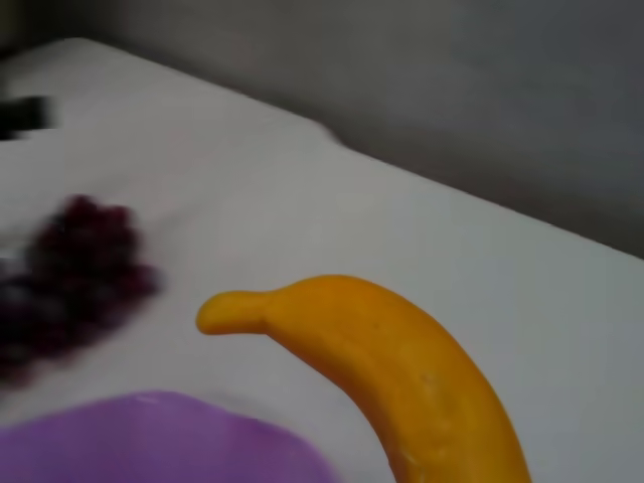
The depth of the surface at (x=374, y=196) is 0.537 metres.
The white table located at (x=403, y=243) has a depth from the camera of 0.490 metres.
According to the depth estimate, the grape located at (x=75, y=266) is 0.423 metres from the camera.
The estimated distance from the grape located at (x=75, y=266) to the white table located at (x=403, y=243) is 0.244 metres.
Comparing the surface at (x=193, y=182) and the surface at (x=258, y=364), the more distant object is the surface at (x=193, y=182).
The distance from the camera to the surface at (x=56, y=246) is 0.422 metres.
